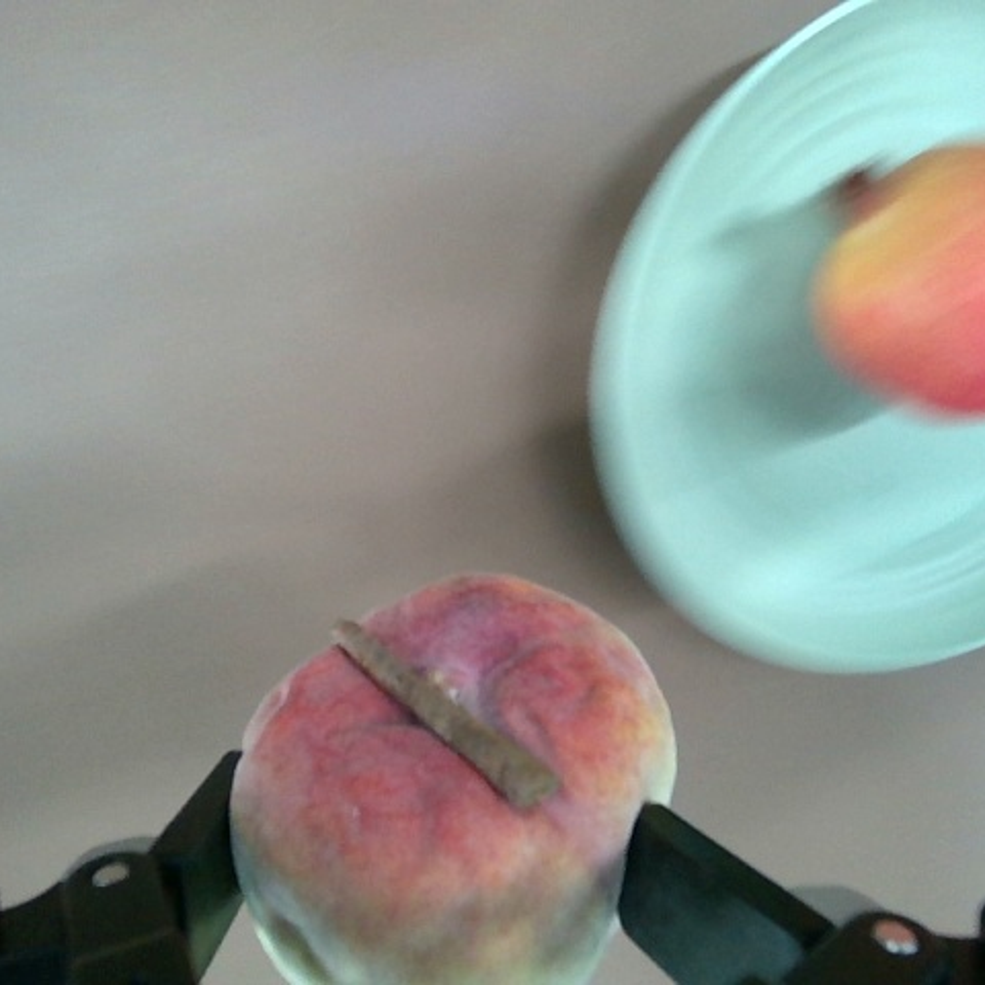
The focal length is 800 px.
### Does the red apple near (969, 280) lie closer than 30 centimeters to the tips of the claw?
Yes.

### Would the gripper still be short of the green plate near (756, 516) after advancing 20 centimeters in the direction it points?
No.

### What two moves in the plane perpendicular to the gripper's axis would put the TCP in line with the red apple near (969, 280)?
Right: 13.4 centimeters and up: 11.2 centimeters.

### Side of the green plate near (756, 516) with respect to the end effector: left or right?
Right.

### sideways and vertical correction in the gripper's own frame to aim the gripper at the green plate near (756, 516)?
Right: 9.8 centimeters and up: 3.8 centimeters.

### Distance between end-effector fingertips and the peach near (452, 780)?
5.7 centimeters.

